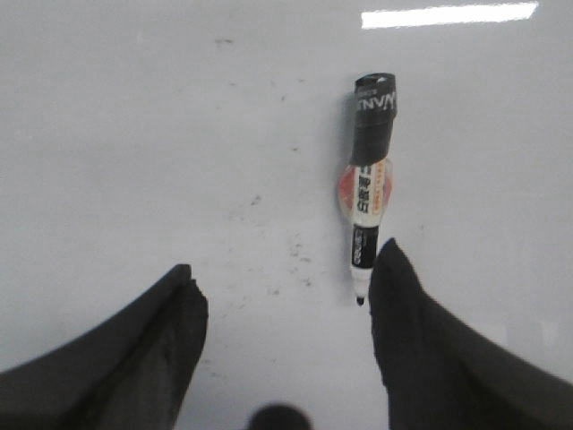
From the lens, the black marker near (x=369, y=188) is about 22.8 centimeters away.
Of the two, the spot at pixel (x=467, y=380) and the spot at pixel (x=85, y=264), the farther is the spot at pixel (x=85, y=264).
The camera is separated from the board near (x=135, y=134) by 25.5 centimeters.
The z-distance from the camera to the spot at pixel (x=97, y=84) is 24.8 centimeters.
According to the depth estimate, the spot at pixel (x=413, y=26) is 22.2 centimeters from the camera.
